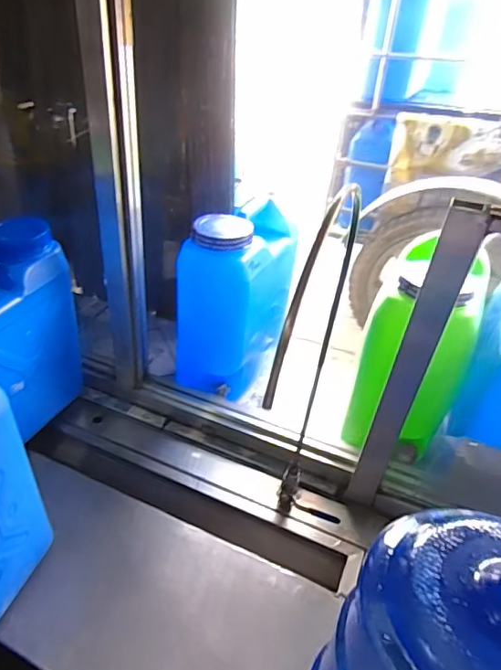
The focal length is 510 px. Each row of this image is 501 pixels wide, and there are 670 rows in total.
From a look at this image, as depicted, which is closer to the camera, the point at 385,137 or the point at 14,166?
the point at 14,166

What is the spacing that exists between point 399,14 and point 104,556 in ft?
5.609

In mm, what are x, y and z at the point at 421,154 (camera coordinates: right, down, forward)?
(532, -576, 1808)

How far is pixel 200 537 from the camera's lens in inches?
35.78

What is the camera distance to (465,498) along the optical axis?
1.002 m

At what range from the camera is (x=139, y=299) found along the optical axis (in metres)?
1.034

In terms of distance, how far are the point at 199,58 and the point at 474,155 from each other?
3.381 feet

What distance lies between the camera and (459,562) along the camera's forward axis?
1.704 ft

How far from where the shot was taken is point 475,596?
0.488m

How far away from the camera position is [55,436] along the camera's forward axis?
1.059 meters

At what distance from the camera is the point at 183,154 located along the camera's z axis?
3.983 feet

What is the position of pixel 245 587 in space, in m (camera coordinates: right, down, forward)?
(-0.013, 0.427, 0.845)

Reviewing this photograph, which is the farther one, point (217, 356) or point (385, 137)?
point (385, 137)

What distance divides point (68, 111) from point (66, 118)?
0.065 ft

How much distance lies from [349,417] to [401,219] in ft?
3.279

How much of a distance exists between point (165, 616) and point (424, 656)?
469 mm

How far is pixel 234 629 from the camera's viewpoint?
794 mm

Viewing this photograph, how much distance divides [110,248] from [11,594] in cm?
61.8

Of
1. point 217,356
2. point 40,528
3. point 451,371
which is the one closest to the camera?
point 40,528

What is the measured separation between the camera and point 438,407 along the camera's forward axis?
1026 millimetres

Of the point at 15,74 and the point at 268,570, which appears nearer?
the point at 268,570

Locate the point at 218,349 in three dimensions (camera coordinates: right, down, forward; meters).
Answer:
(-0.078, 0.035, 1.122)

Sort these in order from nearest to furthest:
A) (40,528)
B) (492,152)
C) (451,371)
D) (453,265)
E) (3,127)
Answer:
1. (453,265)
2. (40,528)
3. (451,371)
4. (3,127)
5. (492,152)
